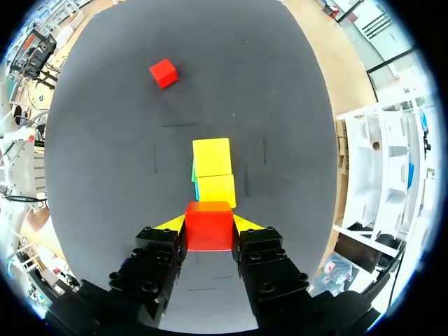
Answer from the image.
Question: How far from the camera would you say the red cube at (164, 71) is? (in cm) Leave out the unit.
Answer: 17.4

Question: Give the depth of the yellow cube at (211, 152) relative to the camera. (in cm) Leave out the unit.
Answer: 12.1

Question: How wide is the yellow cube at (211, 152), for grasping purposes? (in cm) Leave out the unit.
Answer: 3.0

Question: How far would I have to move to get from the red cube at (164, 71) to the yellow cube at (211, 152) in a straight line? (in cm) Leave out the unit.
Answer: 15.0

